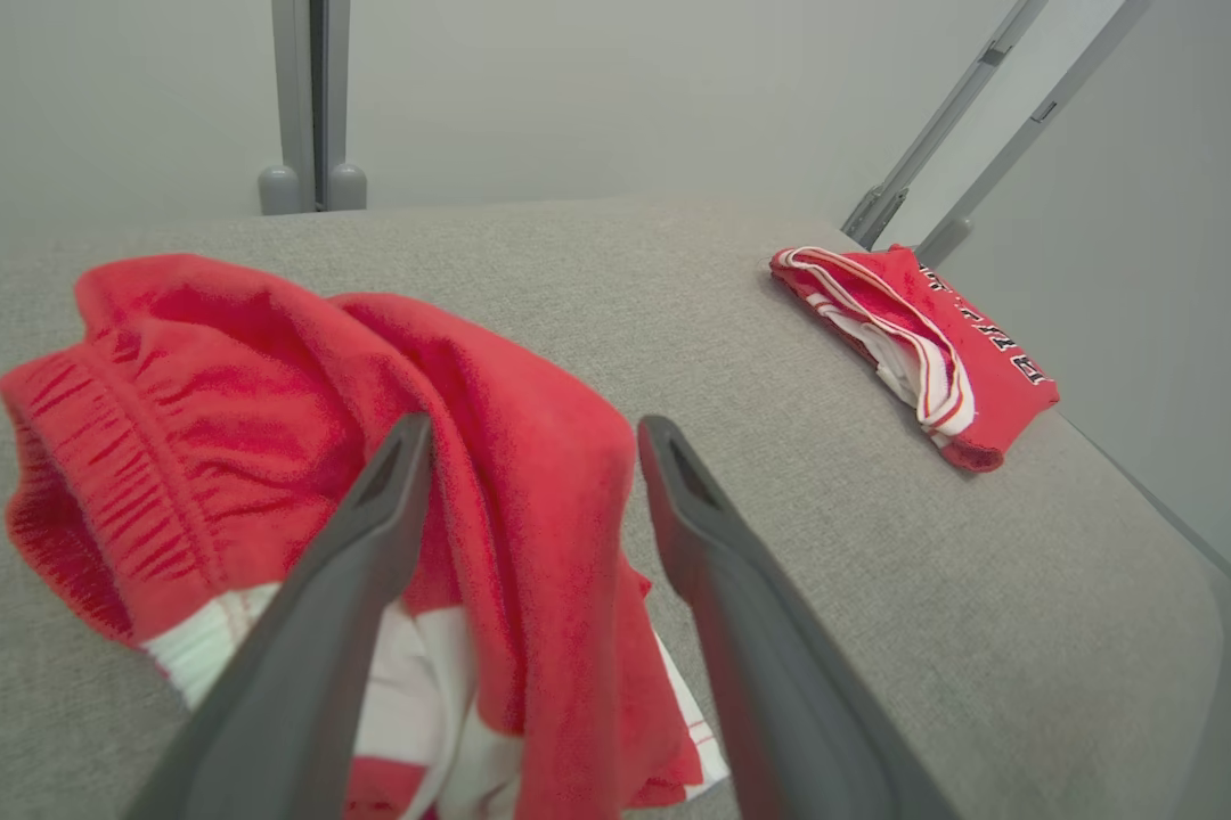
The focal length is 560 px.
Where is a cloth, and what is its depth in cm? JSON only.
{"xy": [204, 423], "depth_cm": 11.4}
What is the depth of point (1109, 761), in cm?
23.3
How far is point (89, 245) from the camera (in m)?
0.278
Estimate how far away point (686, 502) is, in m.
0.083
